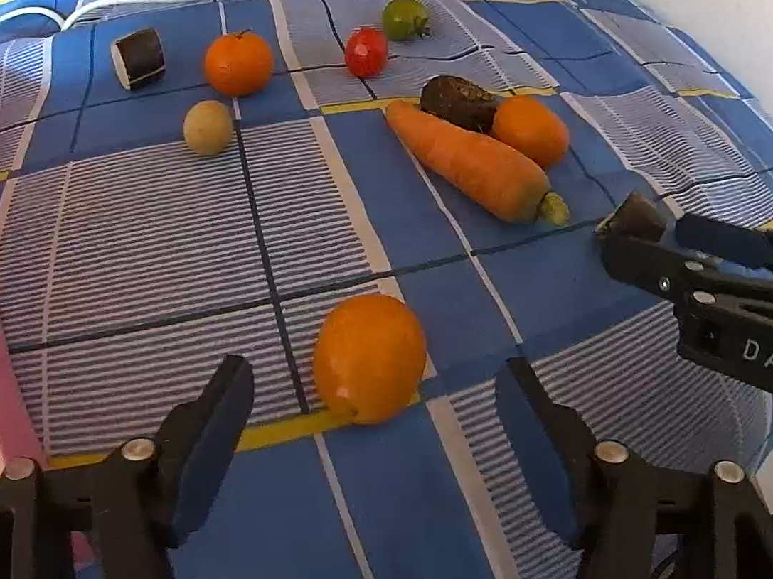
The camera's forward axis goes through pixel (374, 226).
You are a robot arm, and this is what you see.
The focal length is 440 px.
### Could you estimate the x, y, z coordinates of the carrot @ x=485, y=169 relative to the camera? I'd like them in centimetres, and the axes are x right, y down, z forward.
[4.7, -3.2, 17.6]

